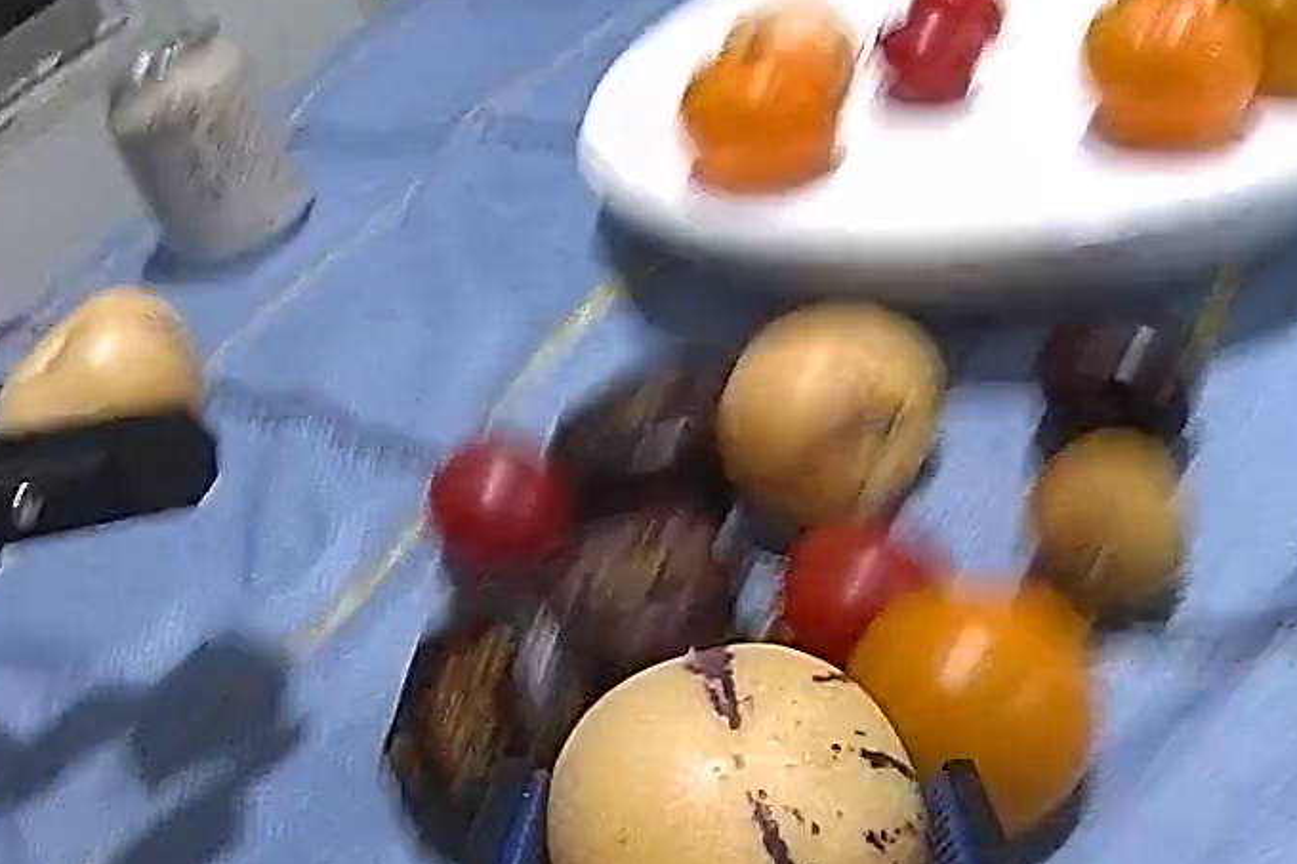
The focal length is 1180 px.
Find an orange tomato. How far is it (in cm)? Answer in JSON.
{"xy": [975, 672], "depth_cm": 15.6}
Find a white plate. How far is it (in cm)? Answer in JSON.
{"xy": [931, 231], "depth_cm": 23.1}
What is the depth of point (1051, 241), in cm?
22.4
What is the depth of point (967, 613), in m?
0.16
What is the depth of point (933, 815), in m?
0.11
